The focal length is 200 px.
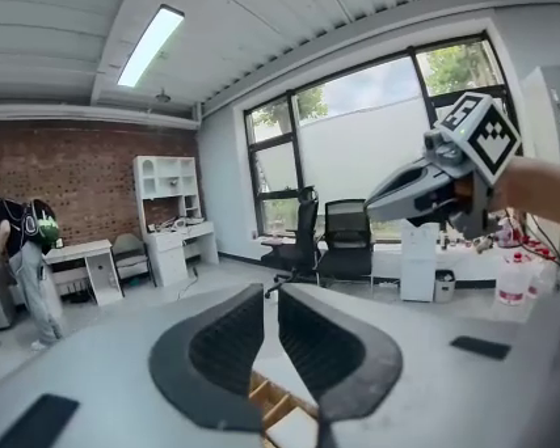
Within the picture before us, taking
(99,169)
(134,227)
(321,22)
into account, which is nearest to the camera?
(321,22)

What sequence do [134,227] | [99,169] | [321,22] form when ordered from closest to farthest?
[321,22] → [99,169] → [134,227]

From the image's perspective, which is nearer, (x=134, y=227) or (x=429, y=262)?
(x=429, y=262)

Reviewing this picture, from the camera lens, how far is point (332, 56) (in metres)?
1.746

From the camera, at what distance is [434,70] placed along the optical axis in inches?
57.95

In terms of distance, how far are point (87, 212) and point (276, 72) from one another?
10.606 feet

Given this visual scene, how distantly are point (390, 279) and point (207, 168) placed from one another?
3273 mm

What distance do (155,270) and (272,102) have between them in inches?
120.61

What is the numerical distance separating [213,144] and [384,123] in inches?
106.97

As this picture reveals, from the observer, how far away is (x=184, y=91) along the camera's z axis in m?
2.390

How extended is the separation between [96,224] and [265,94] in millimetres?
3112

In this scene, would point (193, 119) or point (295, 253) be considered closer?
point (295, 253)

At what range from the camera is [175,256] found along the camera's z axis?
2610 millimetres

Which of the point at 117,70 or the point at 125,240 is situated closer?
the point at 117,70

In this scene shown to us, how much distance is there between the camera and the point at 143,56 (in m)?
1.112

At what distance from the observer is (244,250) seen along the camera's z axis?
3.288 metres

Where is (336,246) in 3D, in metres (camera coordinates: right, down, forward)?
(0.615, 0.260, 2.170)

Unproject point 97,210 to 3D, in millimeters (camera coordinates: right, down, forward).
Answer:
(-2567, -83, 2187)

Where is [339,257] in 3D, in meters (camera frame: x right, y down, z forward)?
(0.583, 0.340, 1.967)

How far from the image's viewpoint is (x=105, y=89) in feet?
5.694

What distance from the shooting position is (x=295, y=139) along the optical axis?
2.608 metres

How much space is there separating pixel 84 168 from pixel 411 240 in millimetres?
3959

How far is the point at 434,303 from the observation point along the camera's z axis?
1579 mm
